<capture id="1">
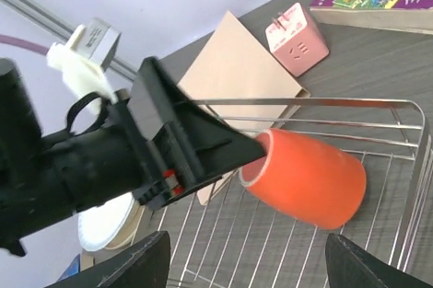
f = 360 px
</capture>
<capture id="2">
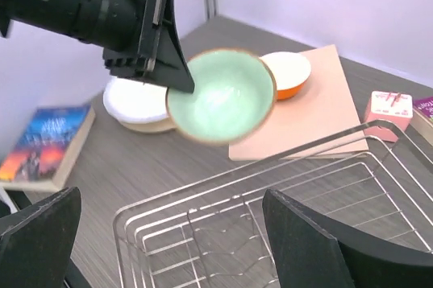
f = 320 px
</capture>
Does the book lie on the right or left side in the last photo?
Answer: Left.
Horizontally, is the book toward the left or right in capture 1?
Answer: Right.
